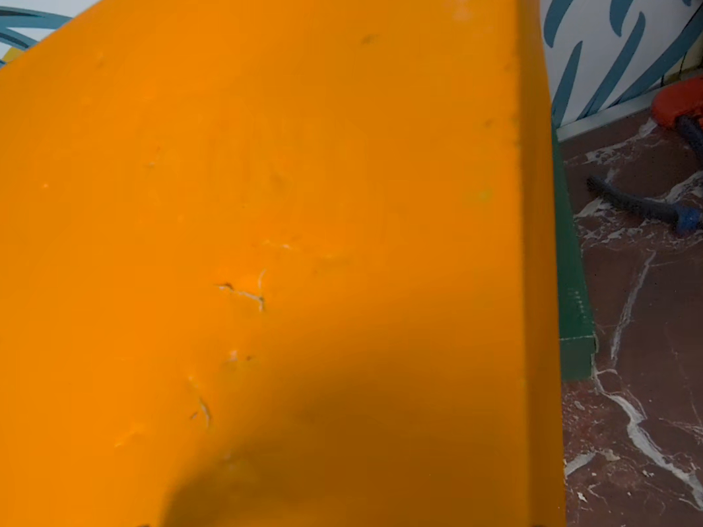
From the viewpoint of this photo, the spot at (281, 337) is 96 mm away.
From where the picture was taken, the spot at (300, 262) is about 99 mm away.
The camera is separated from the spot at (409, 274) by 87 mm.
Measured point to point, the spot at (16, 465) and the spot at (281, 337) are 100 mm apart.
